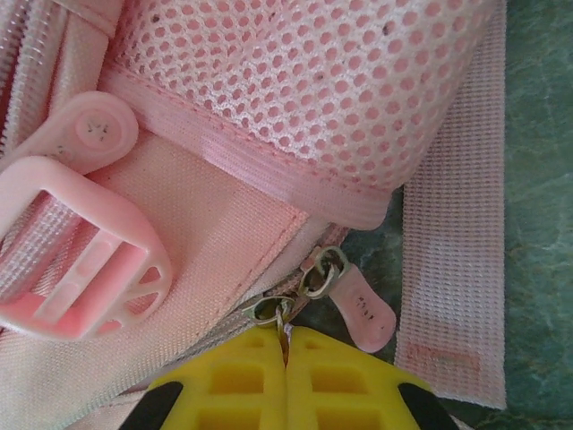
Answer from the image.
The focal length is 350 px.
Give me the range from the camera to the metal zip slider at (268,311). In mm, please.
about 90 millimetres
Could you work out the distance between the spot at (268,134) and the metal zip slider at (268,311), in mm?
about 44 millimetres
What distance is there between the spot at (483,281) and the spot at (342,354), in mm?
about 46 millimetres
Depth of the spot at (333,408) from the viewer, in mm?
about 58 millimetres
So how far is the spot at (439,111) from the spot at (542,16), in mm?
about 50 millimetres
